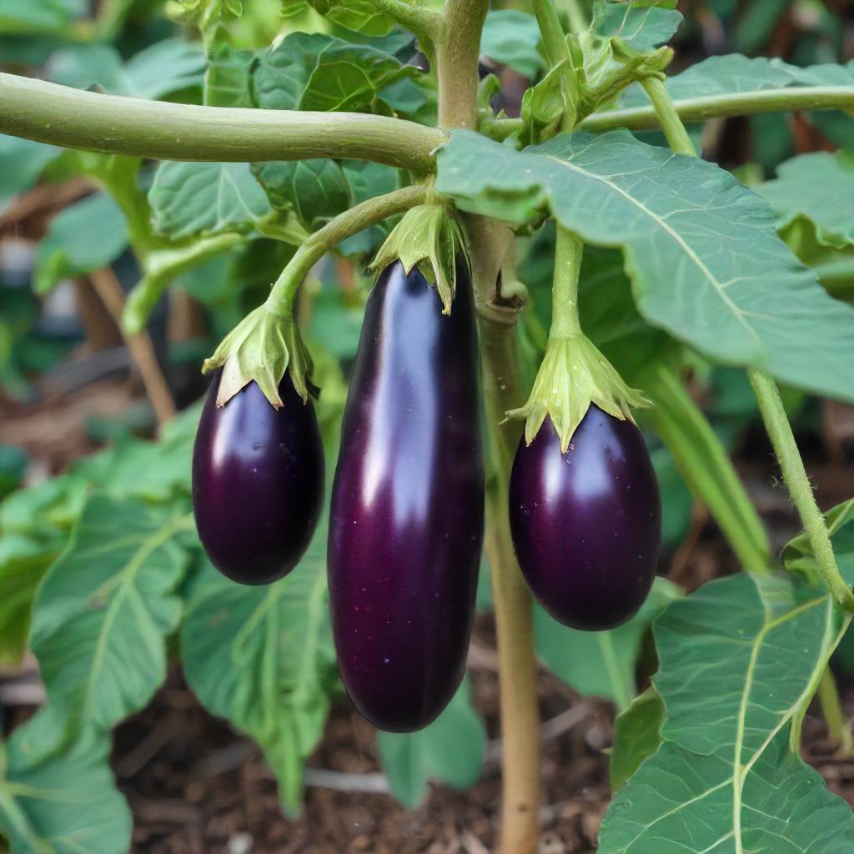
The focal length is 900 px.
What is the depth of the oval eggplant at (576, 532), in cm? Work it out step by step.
Endpoints: (591, 404), (591, 631)
Actual span ≈ 10.0 cm
Span in the image = 631 − 404 = 227 px
Depth = focal length × actual span ÷ span in the image = 900 × 10.0 ÷ 227 = 39.6 cm
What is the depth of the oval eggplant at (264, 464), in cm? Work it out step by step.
Endpoints: (284, 376), (267, 584)
Actual span ≈ 10.1 cm
Span in the image = √((284 − 267)² + (584 − 376)²) = 209 px
Depth = focal length × actual span ÷ span in the image = 900 × 10.1 ÷ 209 = 43.5 cm
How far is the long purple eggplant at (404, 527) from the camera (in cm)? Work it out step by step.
Endpoints: (419, 270), (386, 731)
Actual span ≈ 20.3 cm
Span in the image = √((419 − 386)² + (731 − 270)²) = 462 px
Depth = focal length × actual span ÷ span in the image = 900 × 20.3 ÷ 462 = 39.5 cm
